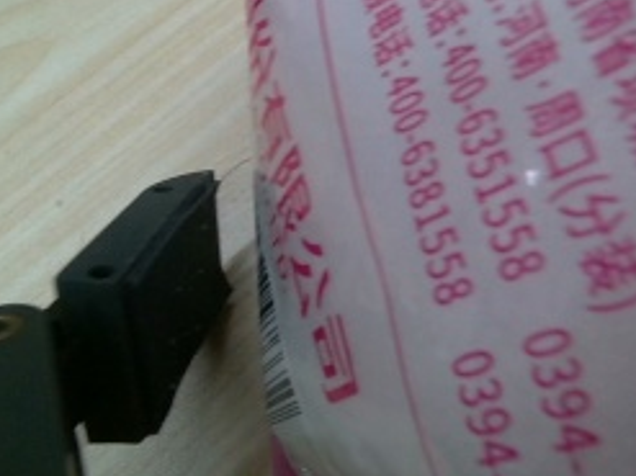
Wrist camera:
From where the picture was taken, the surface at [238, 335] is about 0.10 m away.
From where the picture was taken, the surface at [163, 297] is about 0.08 m away.
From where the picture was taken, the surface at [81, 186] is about 0.12 m away.
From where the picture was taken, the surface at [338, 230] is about 0.06 m away.
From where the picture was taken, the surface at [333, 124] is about 0.06 m away.
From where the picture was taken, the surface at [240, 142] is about 0.12 m away.
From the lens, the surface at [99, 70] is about 0.13 m away.
